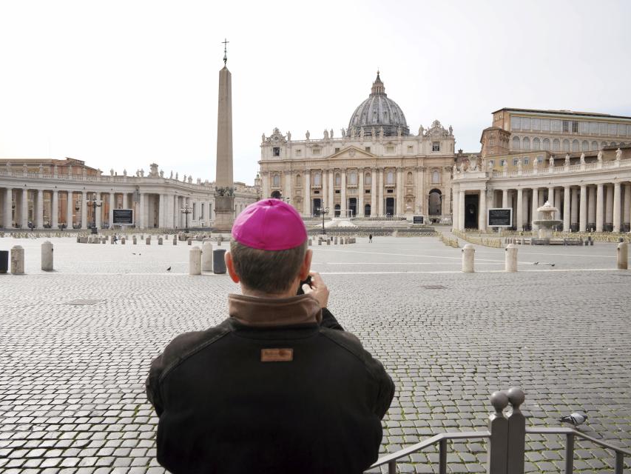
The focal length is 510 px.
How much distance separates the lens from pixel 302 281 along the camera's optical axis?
84.6 inches

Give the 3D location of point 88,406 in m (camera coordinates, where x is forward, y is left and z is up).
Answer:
(4.66, 2.07, -1.54)

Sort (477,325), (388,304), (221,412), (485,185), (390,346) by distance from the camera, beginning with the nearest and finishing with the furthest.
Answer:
(221,412), (390,346), (477,325), (388,304), (485,185)

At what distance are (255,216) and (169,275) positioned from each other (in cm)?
1406

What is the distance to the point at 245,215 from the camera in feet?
6.36

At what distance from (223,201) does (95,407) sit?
106ft

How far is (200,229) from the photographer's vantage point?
5619 centimetres

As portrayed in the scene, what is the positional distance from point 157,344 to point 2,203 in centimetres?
7377

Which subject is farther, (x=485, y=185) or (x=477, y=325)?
(x=485, y=185)

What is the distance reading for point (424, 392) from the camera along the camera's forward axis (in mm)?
4986

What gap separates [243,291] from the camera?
1.91 meters

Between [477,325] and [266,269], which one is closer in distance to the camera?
[266,269]

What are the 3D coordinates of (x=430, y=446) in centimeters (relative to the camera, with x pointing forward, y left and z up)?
(396, -90, -164)

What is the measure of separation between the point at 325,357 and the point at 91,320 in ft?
25.3

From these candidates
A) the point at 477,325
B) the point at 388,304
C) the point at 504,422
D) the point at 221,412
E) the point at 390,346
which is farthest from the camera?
the point at 388,304

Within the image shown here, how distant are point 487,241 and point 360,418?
35.3 meters

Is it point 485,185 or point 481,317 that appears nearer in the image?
point 481,317

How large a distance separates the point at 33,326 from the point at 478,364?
21.6ft

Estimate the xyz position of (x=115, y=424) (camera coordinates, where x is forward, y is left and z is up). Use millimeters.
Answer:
(4291, 1683, -1569)

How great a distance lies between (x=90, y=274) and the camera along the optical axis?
15.5 m

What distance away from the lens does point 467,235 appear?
44.4 metres

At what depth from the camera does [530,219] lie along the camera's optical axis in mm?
69633

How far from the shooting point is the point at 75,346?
6746 millimetres
